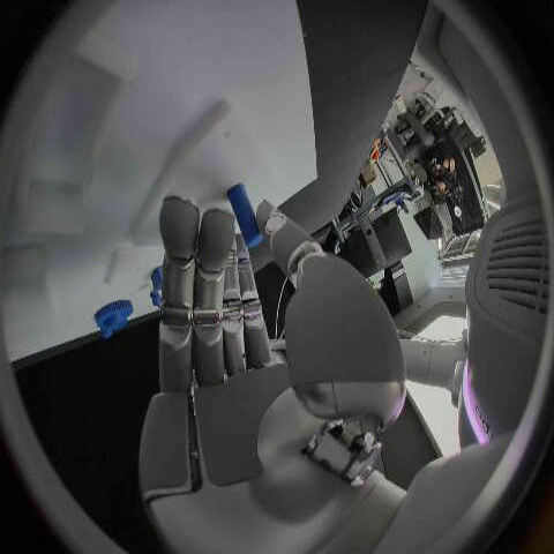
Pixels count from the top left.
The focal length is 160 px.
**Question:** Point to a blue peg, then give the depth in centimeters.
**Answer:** (244, 214), 11.4 cm

